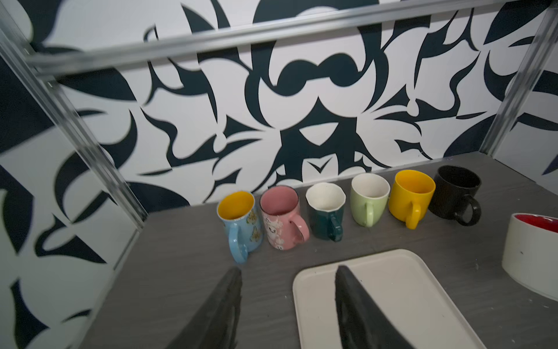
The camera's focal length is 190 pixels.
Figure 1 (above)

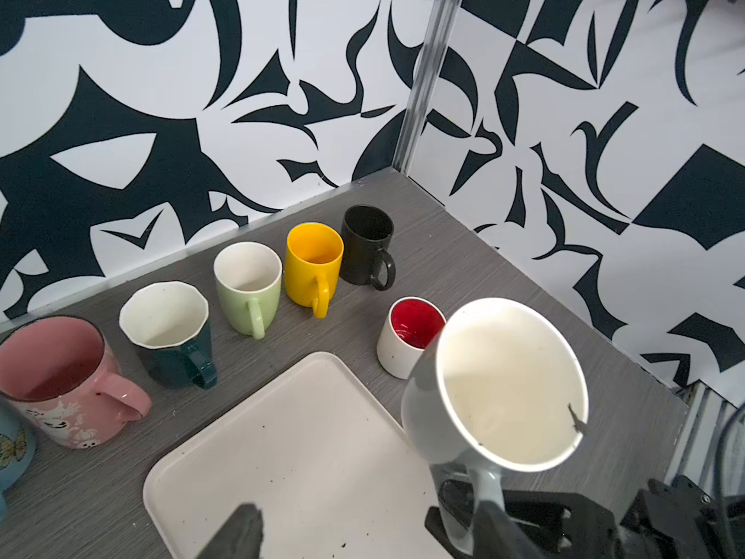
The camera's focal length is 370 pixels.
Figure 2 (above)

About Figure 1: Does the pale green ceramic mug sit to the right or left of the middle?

right

